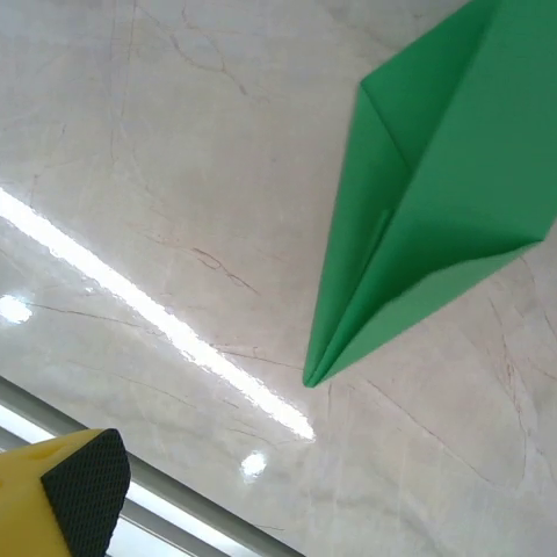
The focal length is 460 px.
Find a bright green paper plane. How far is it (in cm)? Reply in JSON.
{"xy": [474, 174], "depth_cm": 18.5}
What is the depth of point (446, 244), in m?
0.194
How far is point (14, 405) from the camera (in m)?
0.191
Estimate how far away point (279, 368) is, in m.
0.210
